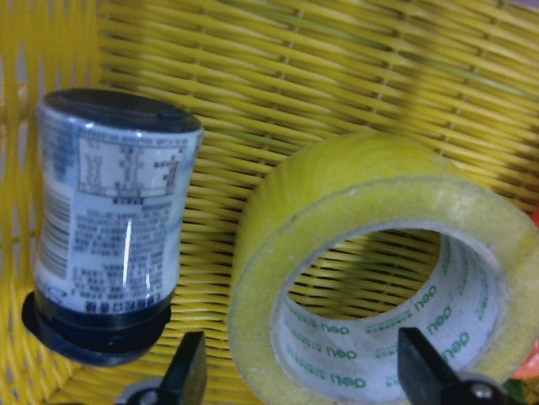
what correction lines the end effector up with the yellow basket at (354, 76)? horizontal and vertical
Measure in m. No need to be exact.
right by 0.02, up by 0.11
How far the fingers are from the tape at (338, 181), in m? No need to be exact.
0.08
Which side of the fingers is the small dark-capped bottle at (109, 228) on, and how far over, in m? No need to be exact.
left by 0.06
